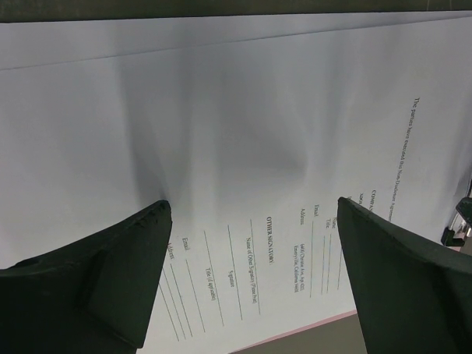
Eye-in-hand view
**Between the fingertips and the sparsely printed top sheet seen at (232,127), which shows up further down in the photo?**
The fingertips

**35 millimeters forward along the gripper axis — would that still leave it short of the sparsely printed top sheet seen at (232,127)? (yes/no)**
No

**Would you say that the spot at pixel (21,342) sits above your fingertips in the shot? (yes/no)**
No

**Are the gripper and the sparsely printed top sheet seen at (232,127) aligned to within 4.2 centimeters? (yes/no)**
Yes

